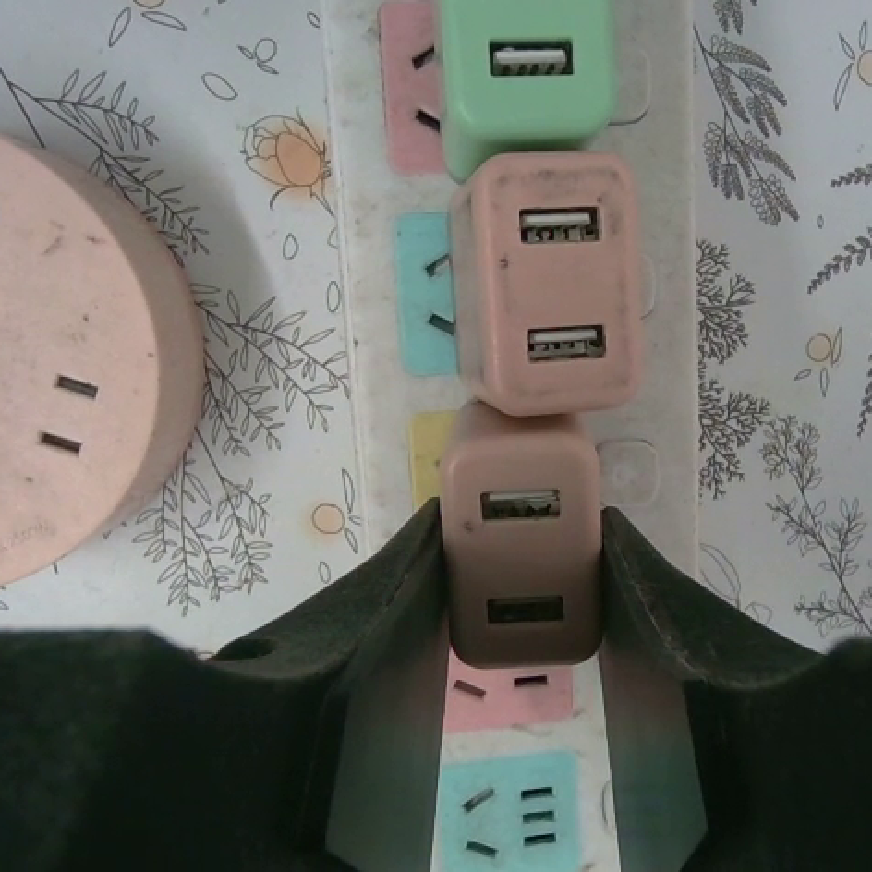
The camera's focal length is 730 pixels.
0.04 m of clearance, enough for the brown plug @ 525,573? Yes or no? yes
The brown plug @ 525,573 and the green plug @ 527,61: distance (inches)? 3.1 in
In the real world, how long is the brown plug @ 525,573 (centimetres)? 4.1 cm
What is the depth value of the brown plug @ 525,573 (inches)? 4.6 in
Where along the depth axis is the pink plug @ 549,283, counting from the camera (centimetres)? 11.0 cm
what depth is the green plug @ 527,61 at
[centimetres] 10.8 cm
